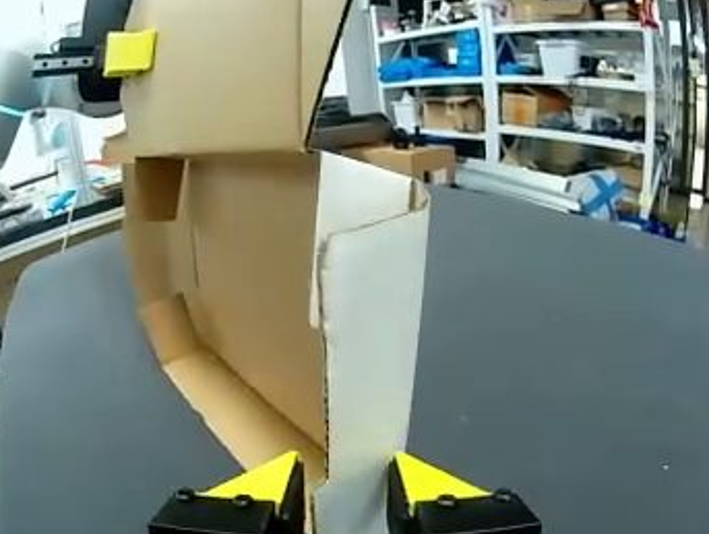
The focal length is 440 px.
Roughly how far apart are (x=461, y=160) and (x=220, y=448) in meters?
3.06

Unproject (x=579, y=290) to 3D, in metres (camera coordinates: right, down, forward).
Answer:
(0.202, 0.019, 0.353)

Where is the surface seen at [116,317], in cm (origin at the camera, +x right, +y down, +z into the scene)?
(-22.7, 4.6, 37.0)

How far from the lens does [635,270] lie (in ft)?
1.26

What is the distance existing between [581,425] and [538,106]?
2.81 m

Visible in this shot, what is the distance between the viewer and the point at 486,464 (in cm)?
19.0

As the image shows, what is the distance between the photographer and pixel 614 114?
91.10 inches

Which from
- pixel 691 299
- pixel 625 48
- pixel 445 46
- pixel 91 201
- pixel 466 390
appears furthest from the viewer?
pixel 445 46

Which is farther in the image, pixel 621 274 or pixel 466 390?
pixel 621 274

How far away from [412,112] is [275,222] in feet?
11.63

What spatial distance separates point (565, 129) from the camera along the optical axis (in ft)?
8.14

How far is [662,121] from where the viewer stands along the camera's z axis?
205.6 centimetres

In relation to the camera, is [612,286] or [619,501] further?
[612,286]

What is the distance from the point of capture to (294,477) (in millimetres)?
104

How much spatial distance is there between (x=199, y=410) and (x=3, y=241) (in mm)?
1237

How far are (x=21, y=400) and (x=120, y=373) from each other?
89 mm

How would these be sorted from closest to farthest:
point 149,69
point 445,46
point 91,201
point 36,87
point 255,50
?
point 255,50 < point 149,69 < point 36,87 < point 91,201 < point 445,46

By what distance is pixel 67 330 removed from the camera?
13.83 inches

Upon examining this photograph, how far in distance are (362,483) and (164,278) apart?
259 millimetres

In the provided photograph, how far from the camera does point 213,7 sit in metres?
0.14

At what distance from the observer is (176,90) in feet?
0.56

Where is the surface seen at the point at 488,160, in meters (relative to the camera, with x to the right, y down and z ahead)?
(0.940, -0.748, 2.887)

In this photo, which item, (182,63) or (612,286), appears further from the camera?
(612,286)
